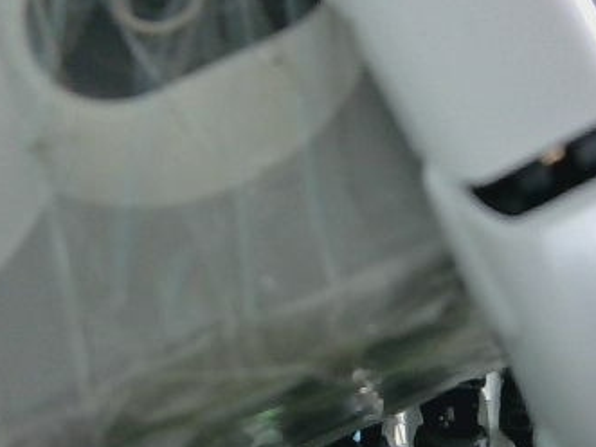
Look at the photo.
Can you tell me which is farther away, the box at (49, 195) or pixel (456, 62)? the box at (49, 195)
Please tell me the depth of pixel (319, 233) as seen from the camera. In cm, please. 8.9 cm
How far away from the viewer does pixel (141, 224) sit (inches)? 3.7 in
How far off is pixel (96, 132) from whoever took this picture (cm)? 9.7 cm
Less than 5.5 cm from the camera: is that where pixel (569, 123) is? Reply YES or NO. NO
